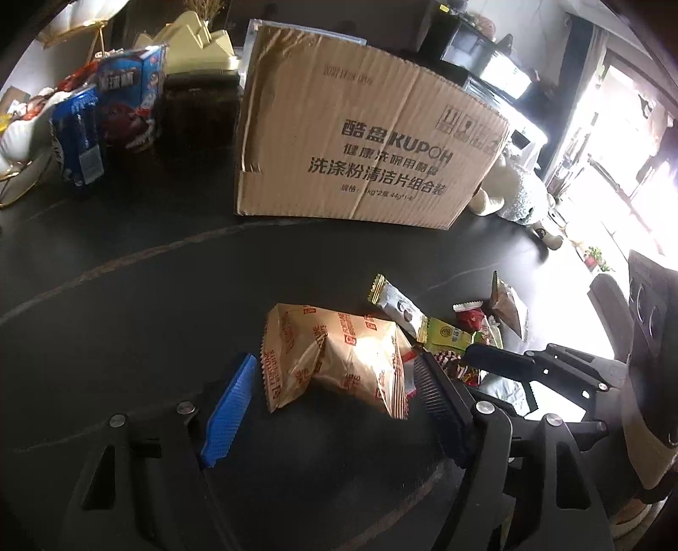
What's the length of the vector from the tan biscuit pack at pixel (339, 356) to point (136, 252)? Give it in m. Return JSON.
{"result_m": 0.168}

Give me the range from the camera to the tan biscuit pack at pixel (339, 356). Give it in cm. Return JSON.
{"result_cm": 11.6}

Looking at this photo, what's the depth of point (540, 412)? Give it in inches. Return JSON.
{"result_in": 7.0}

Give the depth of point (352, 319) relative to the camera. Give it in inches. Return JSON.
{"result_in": 5.7}

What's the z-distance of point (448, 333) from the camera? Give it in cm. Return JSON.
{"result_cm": 18.4}

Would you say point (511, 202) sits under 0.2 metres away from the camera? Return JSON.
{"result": false}

